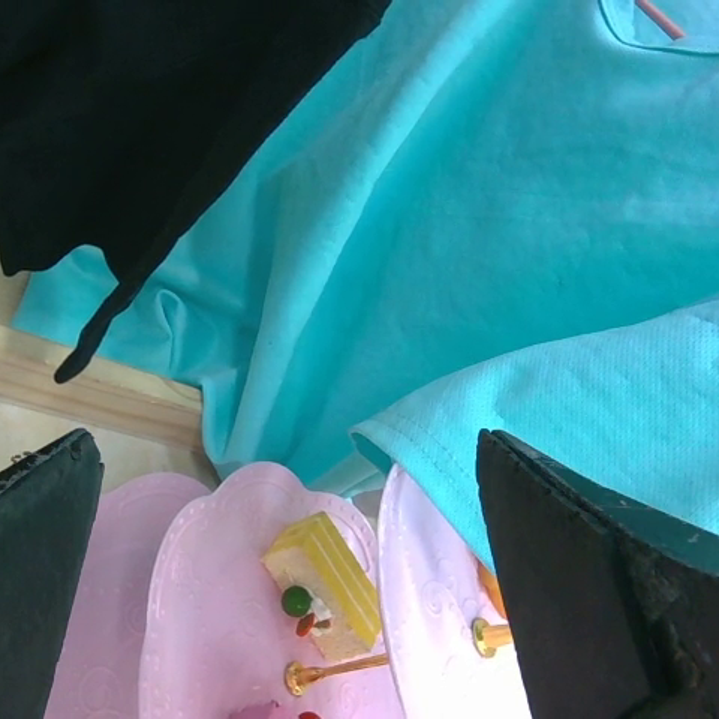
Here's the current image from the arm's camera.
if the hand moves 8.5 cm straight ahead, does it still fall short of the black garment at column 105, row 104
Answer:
yes
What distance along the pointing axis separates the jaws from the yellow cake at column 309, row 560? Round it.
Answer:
2 in
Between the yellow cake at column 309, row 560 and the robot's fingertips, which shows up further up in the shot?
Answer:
the robot's fingertips
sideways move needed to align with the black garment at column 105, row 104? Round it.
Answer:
left 3 in
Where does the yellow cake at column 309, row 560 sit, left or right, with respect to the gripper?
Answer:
right
